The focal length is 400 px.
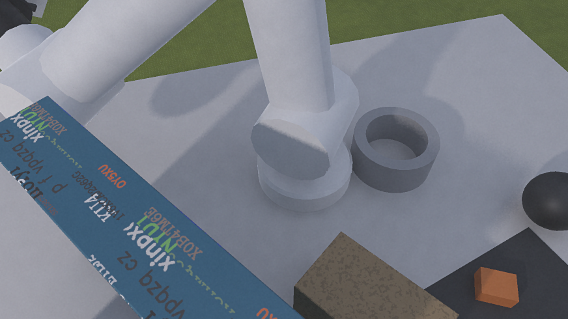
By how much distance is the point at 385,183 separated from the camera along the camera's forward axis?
1.619 ft

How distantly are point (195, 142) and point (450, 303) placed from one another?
370mm

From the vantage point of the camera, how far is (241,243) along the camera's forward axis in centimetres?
46.4

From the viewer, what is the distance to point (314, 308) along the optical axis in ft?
1.166

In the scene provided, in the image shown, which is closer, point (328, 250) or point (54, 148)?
point (54, 148)

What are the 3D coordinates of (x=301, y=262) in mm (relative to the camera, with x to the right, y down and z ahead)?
(20, 115, 449)

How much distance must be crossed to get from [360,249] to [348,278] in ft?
0.105

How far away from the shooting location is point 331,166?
489 millimetres

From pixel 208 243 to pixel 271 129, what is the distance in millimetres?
181

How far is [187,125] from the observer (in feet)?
1.906

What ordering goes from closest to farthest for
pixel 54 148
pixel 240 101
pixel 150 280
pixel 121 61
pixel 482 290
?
pixel 150 280, pixel 54 148, pixel 121 61, pixel 482 290, pixel 240 101

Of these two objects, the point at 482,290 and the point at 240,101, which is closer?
the point at 482,290

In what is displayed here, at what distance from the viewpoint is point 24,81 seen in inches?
14.92

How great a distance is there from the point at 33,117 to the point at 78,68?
0.256ft

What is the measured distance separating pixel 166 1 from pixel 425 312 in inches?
12.99

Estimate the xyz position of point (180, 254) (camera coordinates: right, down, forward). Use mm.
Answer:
(-62, 57, 243)

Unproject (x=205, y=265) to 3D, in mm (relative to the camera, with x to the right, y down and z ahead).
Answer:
(-46, 62, 238)

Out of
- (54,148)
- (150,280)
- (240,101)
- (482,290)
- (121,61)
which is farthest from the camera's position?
(240,101)

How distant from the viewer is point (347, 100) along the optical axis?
431mm

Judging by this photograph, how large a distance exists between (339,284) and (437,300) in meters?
0.083

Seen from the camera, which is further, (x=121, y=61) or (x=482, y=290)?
(x=482, y=290)

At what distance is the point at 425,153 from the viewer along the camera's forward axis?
0.483m

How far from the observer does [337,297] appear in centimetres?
34.8
